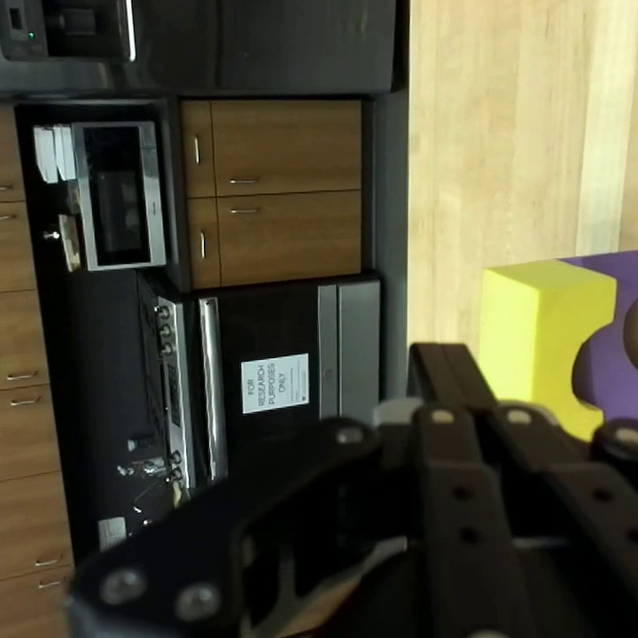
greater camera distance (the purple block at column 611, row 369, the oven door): The oven door.
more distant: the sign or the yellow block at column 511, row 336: The sign.
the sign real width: 0.30 meters.
